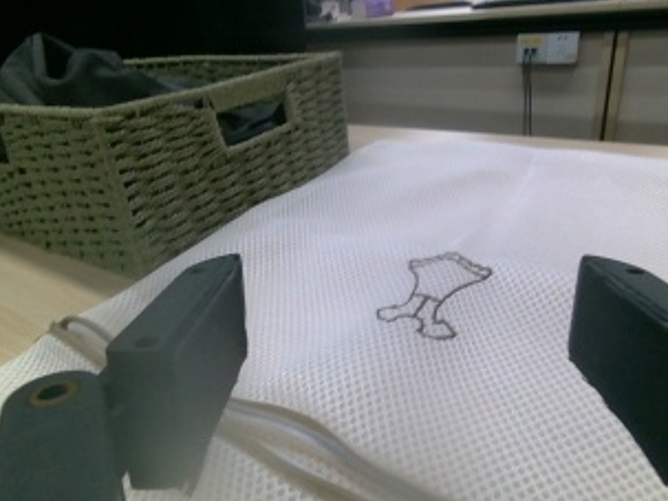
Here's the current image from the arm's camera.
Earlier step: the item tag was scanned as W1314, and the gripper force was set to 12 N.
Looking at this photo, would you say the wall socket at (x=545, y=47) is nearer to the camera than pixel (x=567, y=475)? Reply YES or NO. NO
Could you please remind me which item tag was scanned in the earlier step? Tag W1314
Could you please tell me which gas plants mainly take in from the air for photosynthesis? Carbon dioxide
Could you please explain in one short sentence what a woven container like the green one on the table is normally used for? It is normally used for storing or carrying items such as clothes.
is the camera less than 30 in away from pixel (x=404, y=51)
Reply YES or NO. NO
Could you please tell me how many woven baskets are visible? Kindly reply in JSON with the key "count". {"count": 1}
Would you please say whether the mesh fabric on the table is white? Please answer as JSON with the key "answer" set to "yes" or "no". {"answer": "yes"}
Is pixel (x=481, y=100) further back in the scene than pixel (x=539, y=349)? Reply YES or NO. YES
